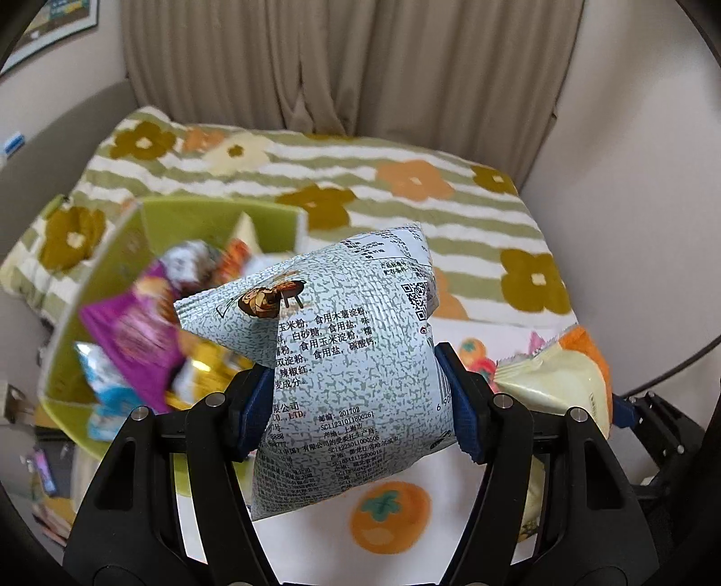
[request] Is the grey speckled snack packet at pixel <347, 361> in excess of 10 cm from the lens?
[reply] no
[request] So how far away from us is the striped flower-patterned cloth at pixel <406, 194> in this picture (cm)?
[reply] approximately 87.8 cm
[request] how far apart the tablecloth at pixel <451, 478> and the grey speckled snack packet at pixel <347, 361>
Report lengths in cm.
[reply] approximately 28.5 cm
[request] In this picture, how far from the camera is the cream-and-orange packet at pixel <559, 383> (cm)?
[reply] approximately 12.6 cm
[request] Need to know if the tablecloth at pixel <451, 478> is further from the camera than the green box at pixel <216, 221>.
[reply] no
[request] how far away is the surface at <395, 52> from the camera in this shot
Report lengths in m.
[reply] approximately 0.853 m
